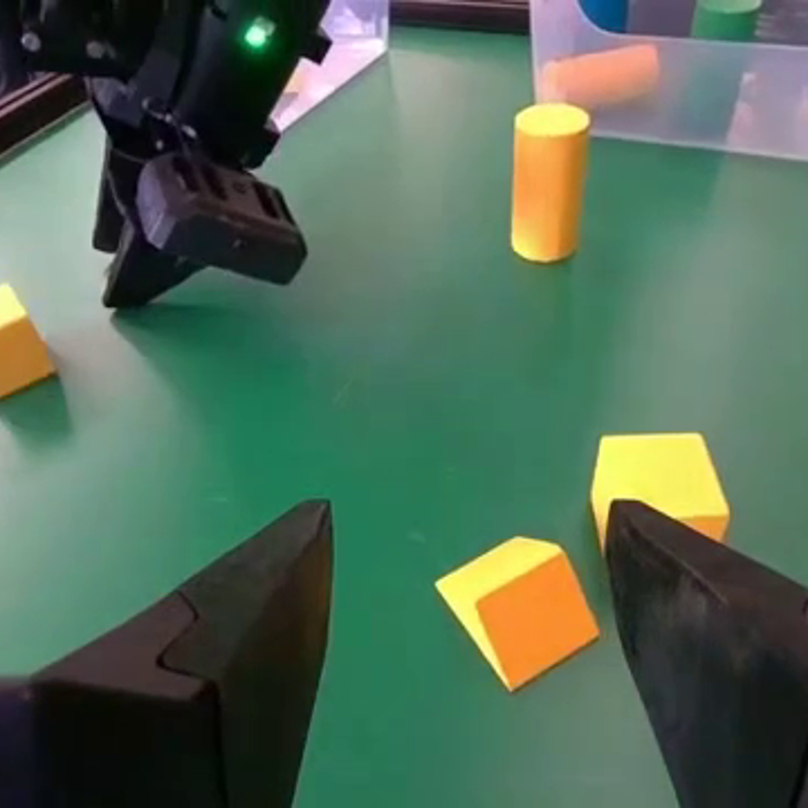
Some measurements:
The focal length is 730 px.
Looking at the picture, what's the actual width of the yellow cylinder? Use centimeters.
Looks like 2.9 centimetres.
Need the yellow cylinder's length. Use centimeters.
Estimated 6.6 centimetres.
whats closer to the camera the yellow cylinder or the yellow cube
The yellow cube.
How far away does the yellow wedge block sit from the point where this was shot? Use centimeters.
Around 19.3 centimetres.
